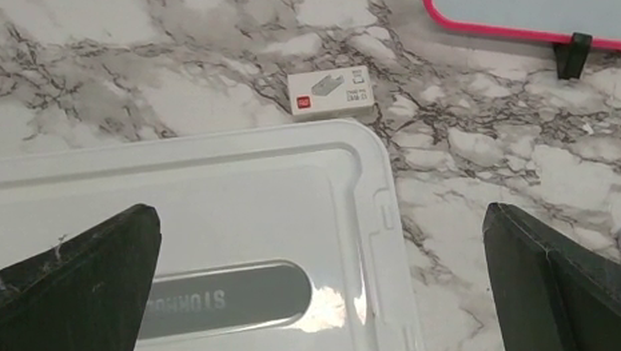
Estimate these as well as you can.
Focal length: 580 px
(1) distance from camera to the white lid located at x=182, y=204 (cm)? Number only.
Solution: 36.8
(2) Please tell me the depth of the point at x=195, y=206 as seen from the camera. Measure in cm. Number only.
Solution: 36.7
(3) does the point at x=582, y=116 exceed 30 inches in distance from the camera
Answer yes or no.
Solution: No.
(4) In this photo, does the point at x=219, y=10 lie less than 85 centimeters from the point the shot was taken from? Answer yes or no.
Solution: Yes.
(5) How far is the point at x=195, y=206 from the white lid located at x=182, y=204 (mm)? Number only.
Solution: 8
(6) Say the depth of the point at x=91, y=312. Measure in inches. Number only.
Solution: 4.4
